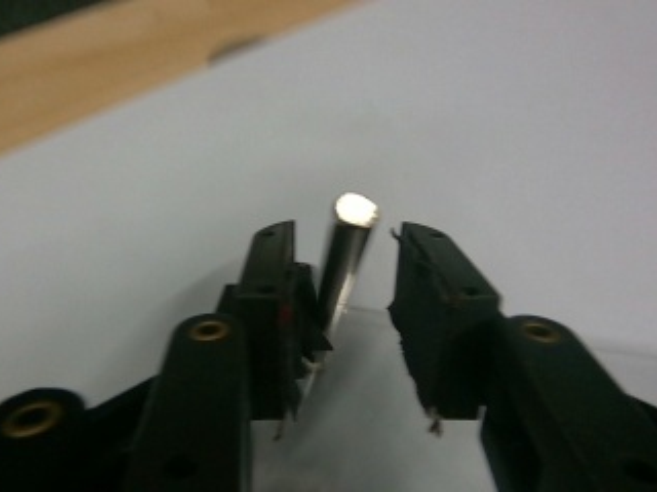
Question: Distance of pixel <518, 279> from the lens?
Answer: 5.7 in

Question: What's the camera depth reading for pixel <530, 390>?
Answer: 2.4 in

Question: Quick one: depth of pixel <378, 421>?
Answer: 4.6 in

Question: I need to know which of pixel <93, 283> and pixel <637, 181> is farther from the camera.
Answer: pixel <637, 181>

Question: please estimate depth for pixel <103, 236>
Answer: 5.3 in

